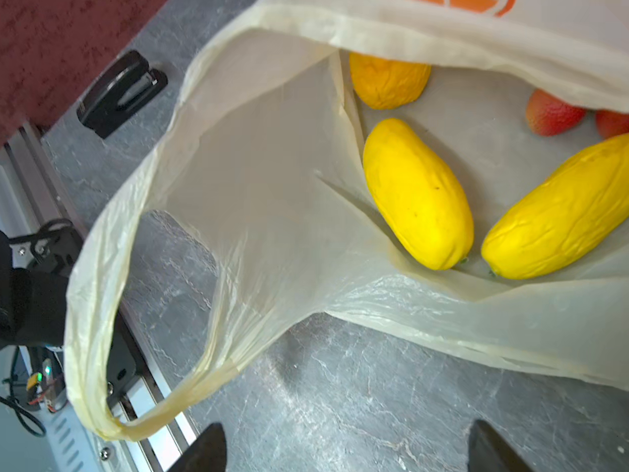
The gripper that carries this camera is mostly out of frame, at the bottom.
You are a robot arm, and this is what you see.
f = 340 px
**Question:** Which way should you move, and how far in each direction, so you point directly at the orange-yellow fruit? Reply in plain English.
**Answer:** 0.034 meters right and 0.080 meters up to line up with the orange-yellow fruit.

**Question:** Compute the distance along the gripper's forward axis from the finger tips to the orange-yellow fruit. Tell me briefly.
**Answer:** 0.236 meters in the pointing direction.

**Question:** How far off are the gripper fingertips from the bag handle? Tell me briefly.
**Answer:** About 0.120 meters from the bag handle.

